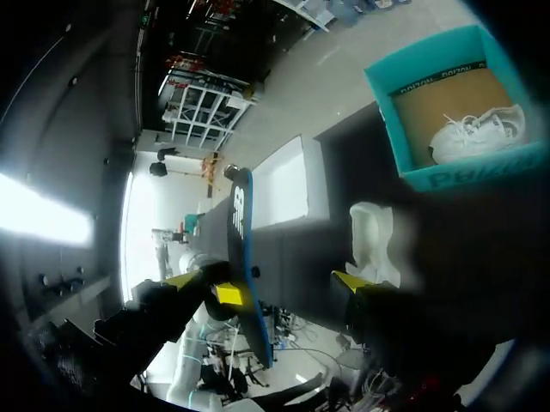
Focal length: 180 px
### How far is the point at 219,173 from where the picture was taken? Answer in cm. Use a full sentence.
The image puts the point at 219,173 at a depth of 461 centimeters.

### What depth would a depth sensor at the camera report for the point at 309,163? Answer in cm. Use a full sentence.
Relative to the camera, the point at 309,163 sits at a depth of 57 centimeters.

### Which object has the greater depth, the point at 242,150 or the point at 283,73? Use a full sentence.
From the camera's viewpoint, the farther of the point at 242,150 and the point at 283,73 is the point at 242,150.

### dist the point at 219,173 to the point at 339,162? Answer in cm. Use a full sentence.
The real-world distance between the point at 219,173 and the point at 339,162 is approximately 441 centimeters.

### What's the depth to the point at 326,106? Answer in cm. Use a full sentence.
The estimated depth of the point at 326,106 from the camera is 162 centimeters.

### Distance of the point at 156,215 from the lens? Answer in cm. Use a full sentence.
Looking through the camera, the point at 156,215 is about 394 centimeters away.

### the depth at the point at 339,162? Answer in cm. Use a full sentence.
The distance between the lens and the point at 339,162 is 55 centimeters.

